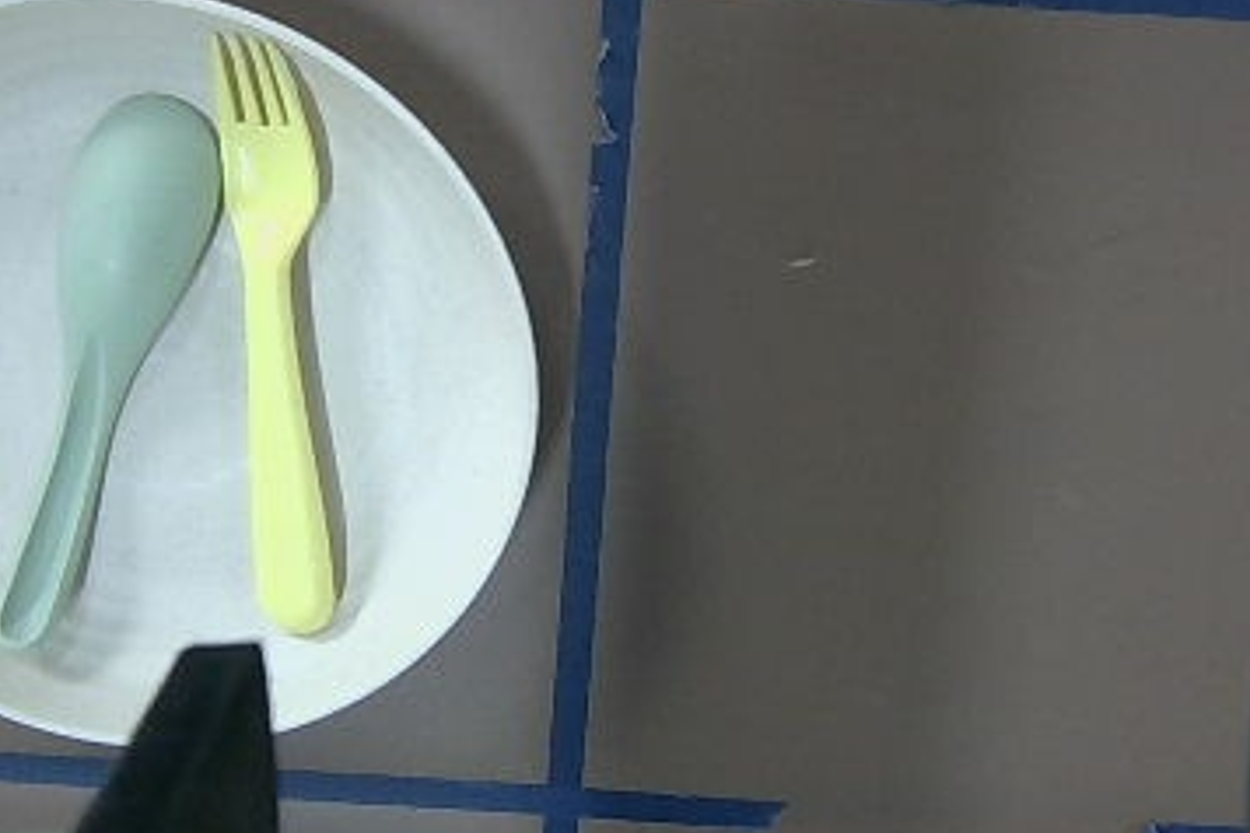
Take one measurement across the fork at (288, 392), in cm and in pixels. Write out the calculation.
True size ≈ 15.6 cm
Edges: (258, 37), (309, 630)
Size in the image = √((309 - 258)² + (630 - 37)²) = 595 px
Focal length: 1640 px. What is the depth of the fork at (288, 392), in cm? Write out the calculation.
Depth = focal length · true size / size in the image = 1640 · 15.6 / 595 = 43.0 cm
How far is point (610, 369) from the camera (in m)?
0.429
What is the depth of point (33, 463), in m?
0.432
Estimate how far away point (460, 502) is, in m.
0.422
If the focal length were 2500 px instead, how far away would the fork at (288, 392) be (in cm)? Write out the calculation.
Depth = focal length · true size / size in the image = 2500 · 15.6 / 595 = 65.5 cm
